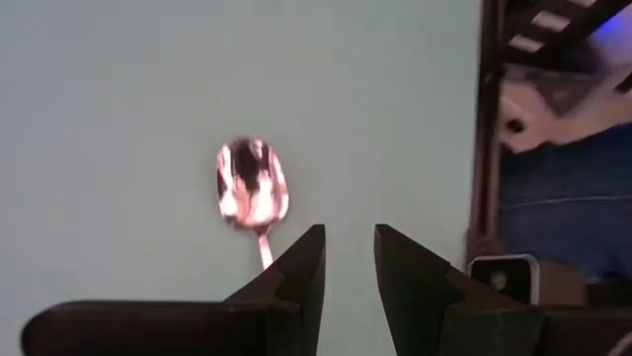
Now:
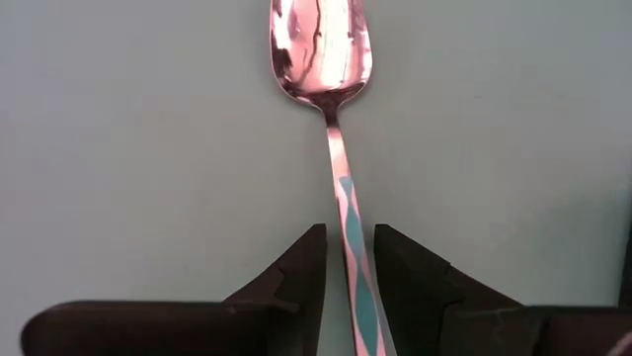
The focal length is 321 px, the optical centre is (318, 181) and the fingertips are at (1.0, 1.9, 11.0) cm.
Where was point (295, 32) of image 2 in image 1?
[235, 177]
